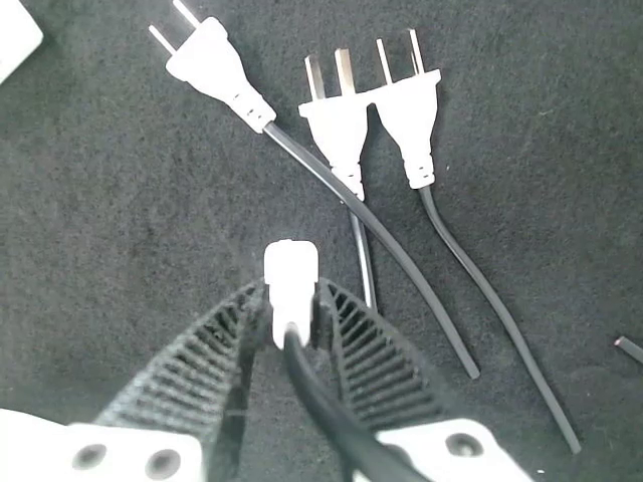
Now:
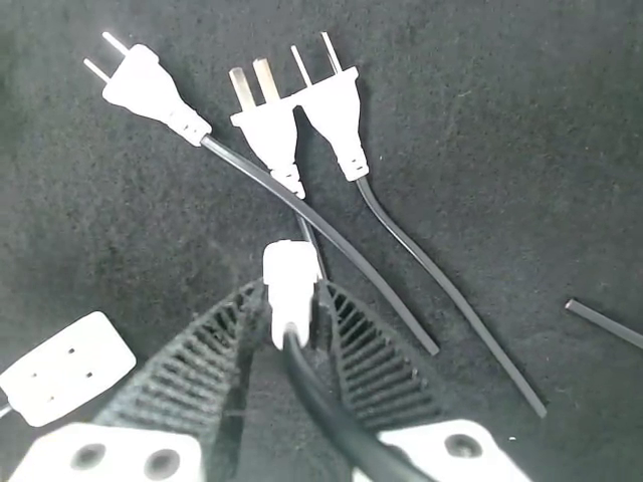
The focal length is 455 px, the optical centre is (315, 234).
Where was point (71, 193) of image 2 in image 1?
[114, 166]
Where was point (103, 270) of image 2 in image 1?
[137, 252]
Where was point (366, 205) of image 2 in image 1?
[426, 215]
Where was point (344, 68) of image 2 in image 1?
[426, 70]
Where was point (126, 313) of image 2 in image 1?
[155, 300]
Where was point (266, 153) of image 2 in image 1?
[330, 148]
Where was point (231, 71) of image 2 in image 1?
[307, 58]
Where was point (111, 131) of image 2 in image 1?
[165, 105]
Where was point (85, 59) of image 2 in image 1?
[151, 26]
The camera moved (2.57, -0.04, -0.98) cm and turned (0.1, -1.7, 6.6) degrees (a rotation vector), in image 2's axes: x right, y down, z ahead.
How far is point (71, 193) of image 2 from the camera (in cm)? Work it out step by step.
Match in image 1: (114, 166)
Lens distortion: small
Corrected for the turn = (114, 166) rotated by (-0.1, 1.7, -6.6) degrees = (124, 190)
Disparity in x = 124 - 71 = 53 px
Pixels from centre = 124 - 315 = -191 px
Depth = (focal length * move right - pixels from centre * move ahead) / disparity = (455 * 2.57 - (-191) * (-0.98)) / 53 = (1169.35 - 187.18) / 53 = 982.17 / 53 = 18.5 cm
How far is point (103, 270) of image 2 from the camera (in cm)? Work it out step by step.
Match in image 1: (137, 252)
Lens distortion: small
Corrected for the turn = (137, 252) rotated by (-0.1, 1.7, -6.6) degrees = (156, 272)
Disparity in x = 156 - 103 = 53 px
Pixels from centre = 156 - 315 = -159 px
Depth = (focal length * move right - pixels from centre * move ahead) / disparity = (455 * 2.57 - (-159) * (-0.98)) / 53 = (1169.35 - 155.82) / 53 = 1013.53 / 53 = 19.1 cm
